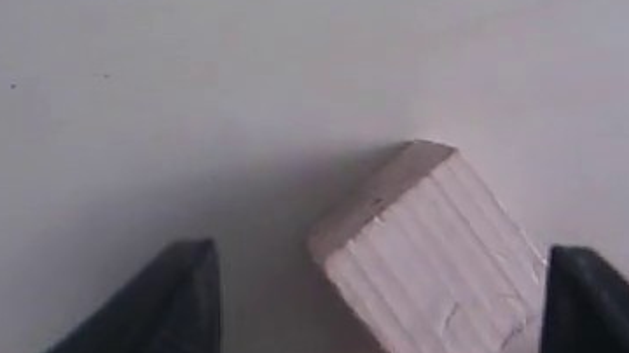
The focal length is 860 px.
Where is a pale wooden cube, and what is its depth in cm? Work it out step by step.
Location: (423, 252)
Opposite edges: (366, 184), (499, 348)
Size in pixels = √((499 − 366)² + (348 − 184)²) = 211 px
Actual size ≈ 6.1 cm
Depth = focal length × actual size ÷ size in pixels = 860 × 6.1 ÷ 211 = 24.9 cm
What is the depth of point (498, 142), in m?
0.28
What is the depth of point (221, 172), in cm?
26.7
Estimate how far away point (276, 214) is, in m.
0.27
